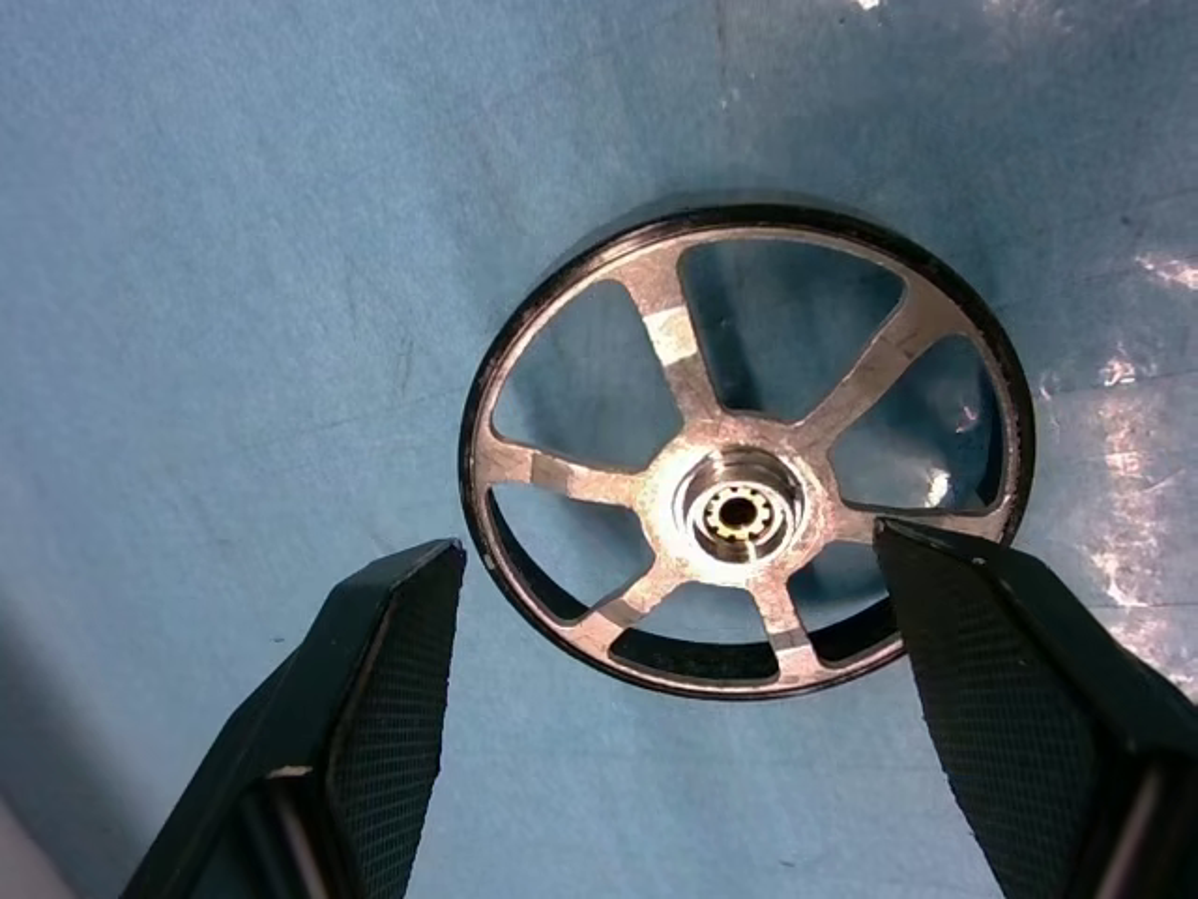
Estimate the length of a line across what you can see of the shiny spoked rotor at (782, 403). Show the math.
True size: about 8.6 cm
Endpoints: (554, 641), (927, 254)
Size in pixels = sqrt((927 - 554)^2 + (641 - 254)^2) = 537 px
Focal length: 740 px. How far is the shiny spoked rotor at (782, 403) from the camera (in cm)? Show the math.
Depth = focal length * true size / size in pixels = 740 * 8.6 / 537 = 11.9 cm
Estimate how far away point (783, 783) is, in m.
0.155
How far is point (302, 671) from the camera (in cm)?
6.9
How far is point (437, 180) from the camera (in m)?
0.131
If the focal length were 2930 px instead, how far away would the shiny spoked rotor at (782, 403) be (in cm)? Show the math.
Depth = focal length * true size / size in pixels = 2930 * 8.6 / 537 = 46.9 cm
